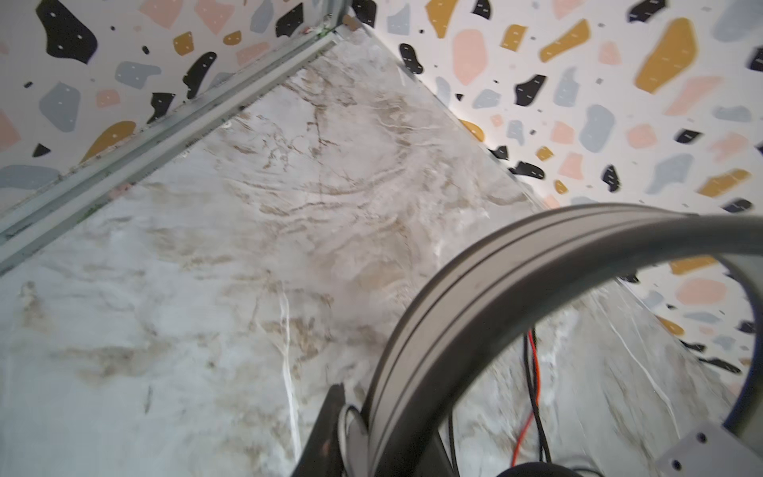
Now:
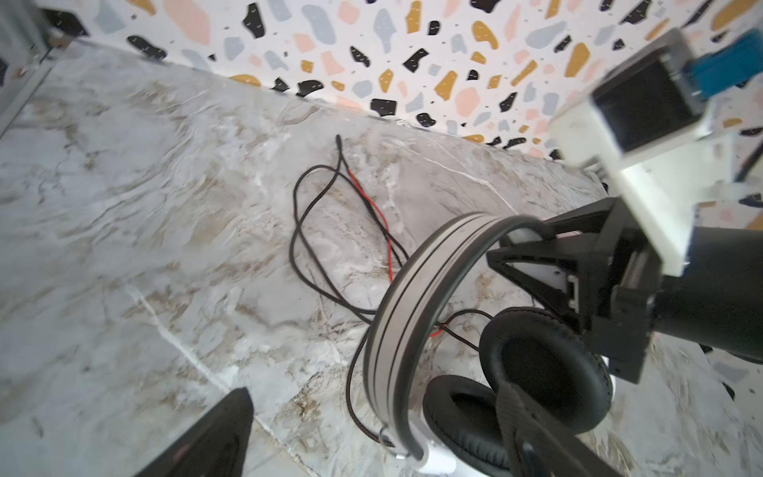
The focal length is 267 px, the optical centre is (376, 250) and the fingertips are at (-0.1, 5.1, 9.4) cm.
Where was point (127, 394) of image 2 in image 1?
[225, 417]
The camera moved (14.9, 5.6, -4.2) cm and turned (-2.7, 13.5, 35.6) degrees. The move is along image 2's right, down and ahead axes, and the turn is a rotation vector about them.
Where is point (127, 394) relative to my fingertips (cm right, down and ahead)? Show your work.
Match in image 1: (225, 417)
Lens distortion: small
Corrected for the turn = (225, 417) rotated by (2.7, -13.5, -35.6) degrees = (284, 499)
Parallax in x = 284 - 127 = 157 px
Pixels from centre = 284 - 376 = -92 px
Depth = (focal length * move right - pixels from centre * move ahead) / parallax = (267 * 14.9 - (-92) * (-4.2)) / 157 = (3978.3 - 386.4) / 157 = 3591.9 / 157 = 22.9 cm
Right of the camera: about -21.4 cm
Down from the camera: about 11.5 cm
From the fingertips = (right, down, depth) - fingertips = (-21.4, 11.5, 22.9) - (-0.1, 5.1, 9.4) = (-21.3, 6.4, 13.5) cm
Is that point where the fingertips would close? no
